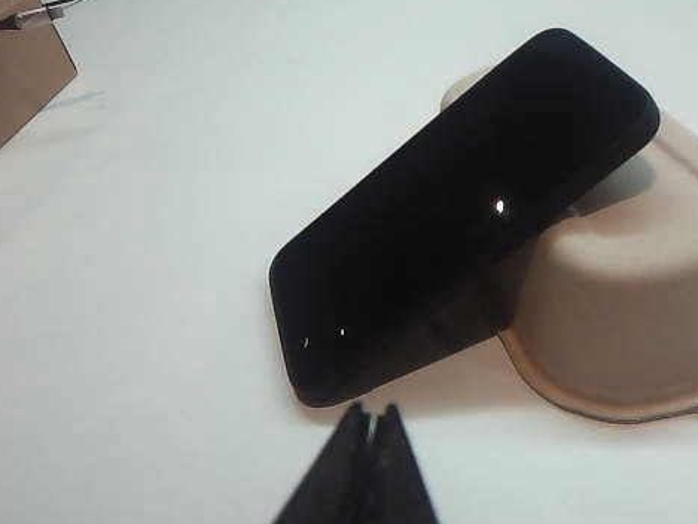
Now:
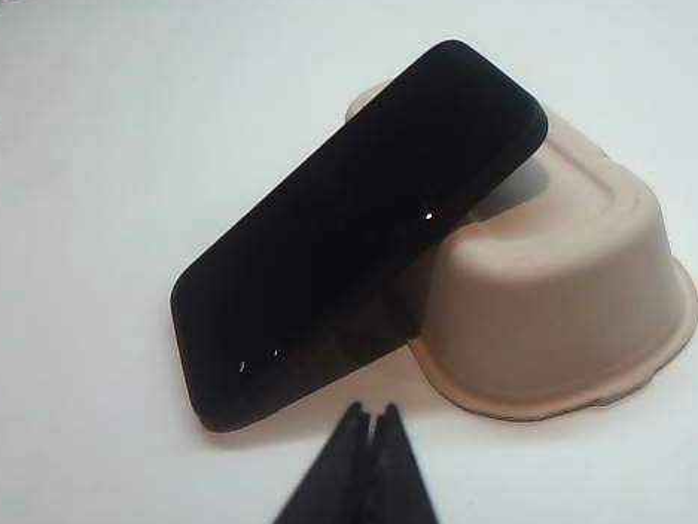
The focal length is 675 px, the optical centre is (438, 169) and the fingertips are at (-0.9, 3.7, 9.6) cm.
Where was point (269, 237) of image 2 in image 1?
[365, 222]
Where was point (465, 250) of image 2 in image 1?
[564, 245]
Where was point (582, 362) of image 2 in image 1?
[684, 368]
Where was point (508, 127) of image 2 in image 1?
[617, 118]
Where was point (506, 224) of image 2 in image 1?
[609, 220]
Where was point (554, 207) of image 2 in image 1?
[660, 206]
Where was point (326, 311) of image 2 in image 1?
[421, 298]
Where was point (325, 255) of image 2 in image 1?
[420, 242]
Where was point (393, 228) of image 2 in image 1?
[488, 219]
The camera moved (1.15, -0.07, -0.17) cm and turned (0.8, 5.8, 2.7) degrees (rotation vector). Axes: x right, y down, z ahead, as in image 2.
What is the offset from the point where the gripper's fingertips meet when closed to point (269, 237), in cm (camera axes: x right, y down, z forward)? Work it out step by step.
Same point in image 1: (365, 222)
Lens distortion: small
Corrected for the turn = (365, 222) rotated by (-0.8, -5.8, -2.7) degrees = (298, 238)
Shift in x = 298 − 269 = 29 px
Pixels from centre = 298 − 438 = -140 px
Depth = (focal length × move right − pixels from centre × move ahead) / shift = (675 × 1.15 − (-140) × (-0.17)) / 29 = (776.25 − 23.8) / 29 = 752.45 / 29 = 25.9 cm
Right of the camera = (x − centre x) × depth / focal length = (269 − 438) × 25.9 / 675 = -6.5 cm
Down from the camera = (y − centre y) × depth / focal length = (237 − 169) × 25.9 / 675 = 2.6 cm
Offset = (right, down, depth) − fingertips = (-6.5, 2.6, 25.9) − (-0.9, 3.7, 9.6) = (-5.6, -1.1, 16.3) cm
Would the fingertips close on that exact spot? no
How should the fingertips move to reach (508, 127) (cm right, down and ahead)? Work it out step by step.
Same point in image 1: (617, 118)
Lens distortion: small
Corrected for the turn = (617, 118) rotated by (-0.8, -5.8, -2.7) degrees = (543, 122)
Shift in x = 543 − 508 = 35 px
Pixels from centre = 543 − 438 = 105 px
Depth = (focal length × move right − pixels from centre × move ahead) / shift = (675 × 1.15 − 105 × (-0.17)) / 35 = (776.25 − (-17.85)) / 35 = 794.1 / 35 = 22.7 cm
Right of the camera = (x − centre x) × depth / focal length = (508 − 438) × 22.7 / 675 = 2.4 cm
Down from the camera = (y − centre y) × depth / focal length = (127 − 169) × 22.7 / 675 = -1.4 cm
Offset = (right, down, depth) − fingertips = (2.4, -1.4, 22.7) − (-0.9, 3.7, 9.6) = (3.3, -5.1, 13.1) cm
Would the fingertips close on that exact spot? no
